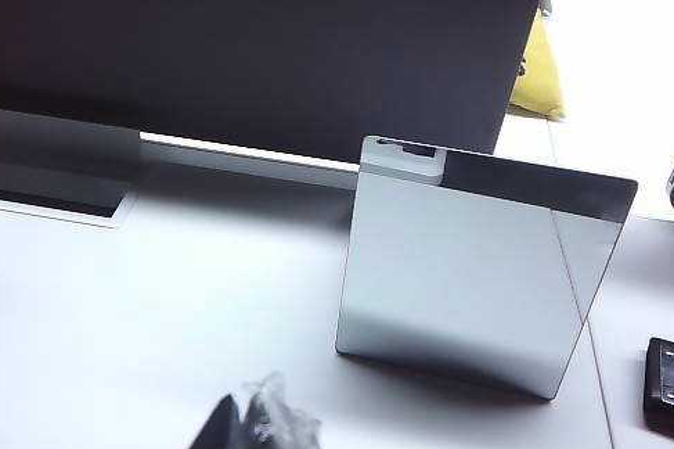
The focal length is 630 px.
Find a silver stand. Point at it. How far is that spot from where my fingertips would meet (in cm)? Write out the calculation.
Where the fingertips would meet: pixel (242, 398), depth ≈ 9.6 cm
Silver stand: pixel (474, 266), depth ≈ 50.8 cm
Ahead = object depth - fingertip depth = 50.8 - 9.6 = 41.2 cm
Right of the fingertips ≈ 14.8 cm
Down from the fingertips ≈ 5.4 cm
Straight-line distance = √(ahead² + right² + down²) = √(41.2² + 14.8² + 5.4²) = 44.1 cm
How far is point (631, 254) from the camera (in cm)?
72.0
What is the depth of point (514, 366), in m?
0.556
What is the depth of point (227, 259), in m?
0.680
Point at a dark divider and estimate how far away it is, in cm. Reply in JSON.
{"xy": [198, 4], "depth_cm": 68.6}
